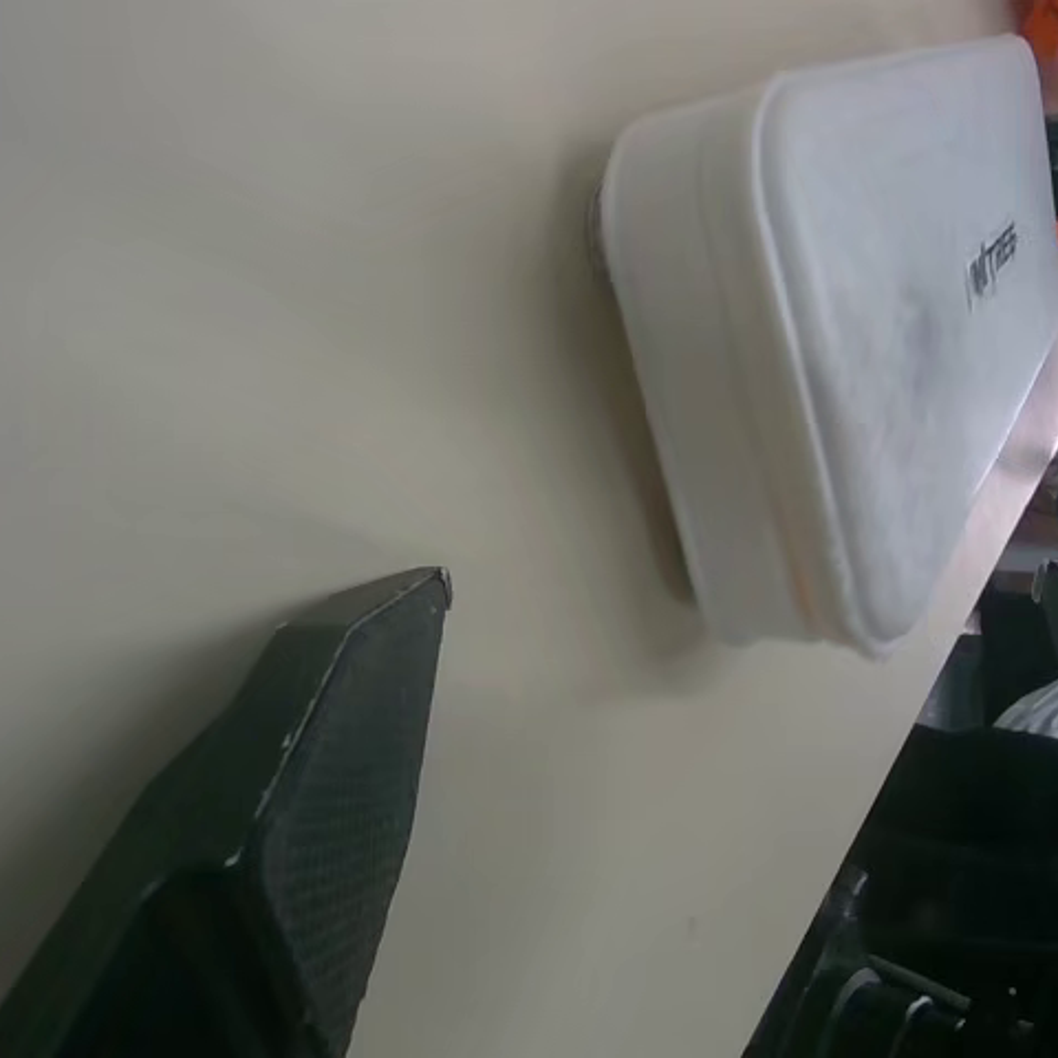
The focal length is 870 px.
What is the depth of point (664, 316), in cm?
11.3
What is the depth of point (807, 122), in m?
0.10
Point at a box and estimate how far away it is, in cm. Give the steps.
Pixel: (867, 331)
Opposite edges: (803, 71), (896, 638)
Size in pixels = √((896 − 803)² + (638 − 71)²) = 575 px
True size ≈ 7.6 cm
Depth = focal length × true size ÷ size in pixels = 870 × 7.6 ÷ 575 = 11.5 cm
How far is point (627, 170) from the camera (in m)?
0.11
